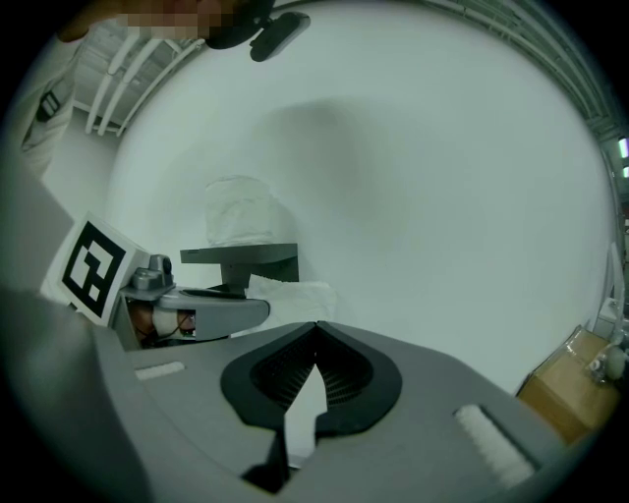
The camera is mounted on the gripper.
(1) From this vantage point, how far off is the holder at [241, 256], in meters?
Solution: 0.153 m
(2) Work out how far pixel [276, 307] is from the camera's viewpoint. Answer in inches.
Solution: 6.1 in
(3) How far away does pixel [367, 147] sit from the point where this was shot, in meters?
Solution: 0.211 m
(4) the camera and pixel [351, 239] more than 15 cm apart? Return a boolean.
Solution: True
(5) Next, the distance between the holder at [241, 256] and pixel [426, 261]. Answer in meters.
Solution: 0.259 m
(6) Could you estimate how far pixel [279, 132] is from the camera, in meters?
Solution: 0.239 m
